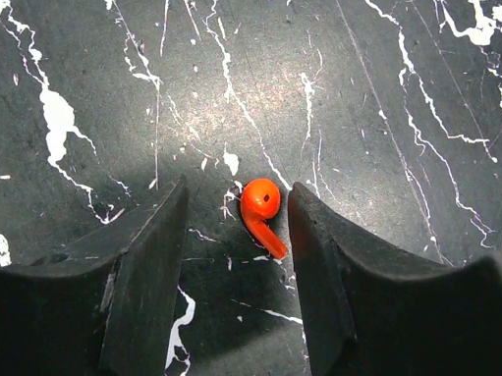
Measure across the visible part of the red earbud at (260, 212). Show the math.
Real size ≈ 2.7 cm
Endpoints: (257, 179), (265, 247)
Size in the image = √((265 - 257)² + (247 - 179)²) = 68 px
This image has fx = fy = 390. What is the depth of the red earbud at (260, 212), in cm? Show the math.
Distance from the camera = focal length · real size / size in the image = 390 · 2.7 / 68 = 15.5 cm
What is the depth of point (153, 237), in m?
0.10
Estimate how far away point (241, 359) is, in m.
0.15
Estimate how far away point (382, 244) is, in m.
0.09
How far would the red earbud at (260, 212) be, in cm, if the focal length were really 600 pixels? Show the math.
Distance from the camera = focal length · real size / size in the image = 600 · 2.7 / 68 = 23.8 cm
